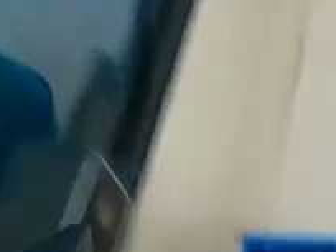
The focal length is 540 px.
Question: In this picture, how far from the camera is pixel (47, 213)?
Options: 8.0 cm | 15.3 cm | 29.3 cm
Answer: 15.3 cm

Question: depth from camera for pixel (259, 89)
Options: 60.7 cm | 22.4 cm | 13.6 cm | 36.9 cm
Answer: 22.4 cm

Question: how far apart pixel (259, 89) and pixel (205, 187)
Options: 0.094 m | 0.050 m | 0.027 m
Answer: 0.050 m

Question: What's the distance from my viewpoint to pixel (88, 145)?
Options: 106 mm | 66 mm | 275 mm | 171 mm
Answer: 171 mm

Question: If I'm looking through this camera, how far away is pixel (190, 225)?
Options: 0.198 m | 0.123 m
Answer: 0.198 m

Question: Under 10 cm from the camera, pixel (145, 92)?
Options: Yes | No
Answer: No

